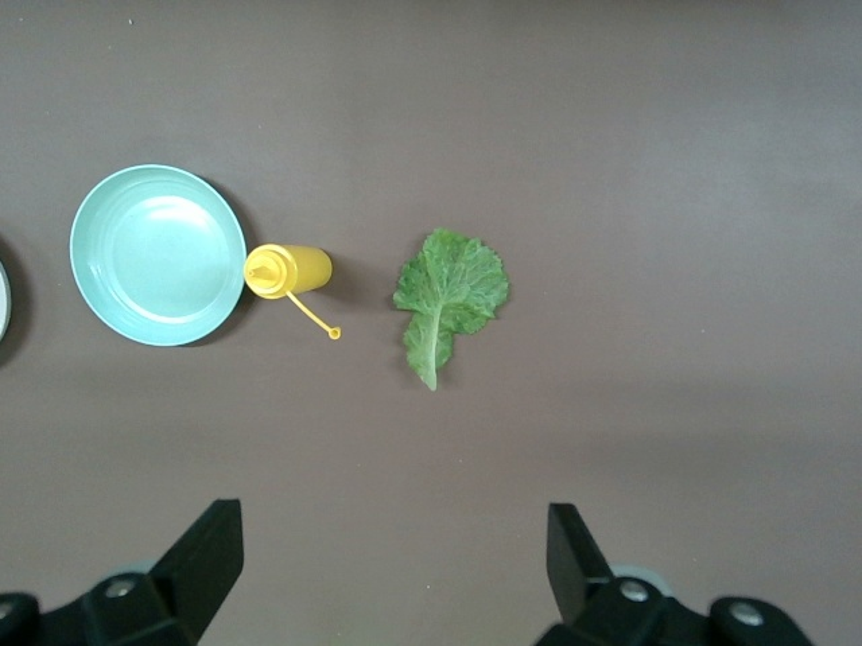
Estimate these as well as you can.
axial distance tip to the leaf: 41.8 cm
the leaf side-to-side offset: right: 3.6 cm
